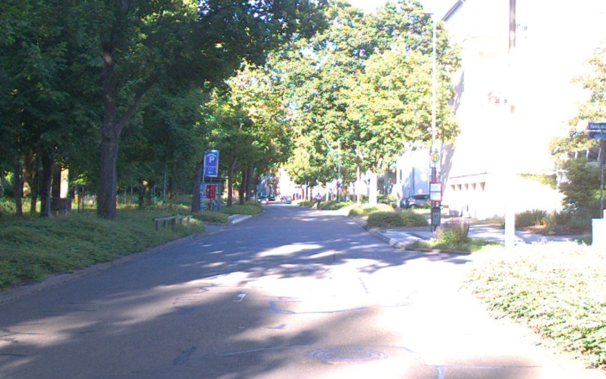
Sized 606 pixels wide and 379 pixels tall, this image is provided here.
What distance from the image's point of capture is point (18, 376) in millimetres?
8628

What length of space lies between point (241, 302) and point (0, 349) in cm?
456

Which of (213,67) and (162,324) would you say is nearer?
(162,324)

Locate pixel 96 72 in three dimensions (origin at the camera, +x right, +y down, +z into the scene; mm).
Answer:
(-7326, -3973, 35557)

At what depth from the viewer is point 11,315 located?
13.2 m

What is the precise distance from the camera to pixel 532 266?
41.5 ft

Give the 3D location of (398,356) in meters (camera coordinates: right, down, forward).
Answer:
(0.90, 1.50, 9.31)

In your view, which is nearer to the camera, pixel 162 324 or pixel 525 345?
pixel 525 345

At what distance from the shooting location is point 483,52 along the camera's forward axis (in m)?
75.7

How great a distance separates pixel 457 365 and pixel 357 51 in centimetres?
6379

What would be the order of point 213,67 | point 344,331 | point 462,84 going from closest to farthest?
1. point 344,331
2. point 213,67
3. point 462,84

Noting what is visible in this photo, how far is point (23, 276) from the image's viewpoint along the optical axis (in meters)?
17.7

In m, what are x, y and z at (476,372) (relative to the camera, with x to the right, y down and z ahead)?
(1.51, 1.52, 8.58)

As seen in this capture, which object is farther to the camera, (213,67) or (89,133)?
(89,133)

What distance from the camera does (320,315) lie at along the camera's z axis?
41.7ft

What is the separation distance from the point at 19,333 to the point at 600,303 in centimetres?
647

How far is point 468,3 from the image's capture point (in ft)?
236

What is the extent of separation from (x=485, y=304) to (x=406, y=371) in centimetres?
536

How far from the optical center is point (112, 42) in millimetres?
29503

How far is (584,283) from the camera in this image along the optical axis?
10.7 m

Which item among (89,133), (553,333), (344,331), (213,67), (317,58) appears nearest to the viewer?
(553,333)

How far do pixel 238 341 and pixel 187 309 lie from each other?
307cm

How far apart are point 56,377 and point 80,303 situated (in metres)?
6.03
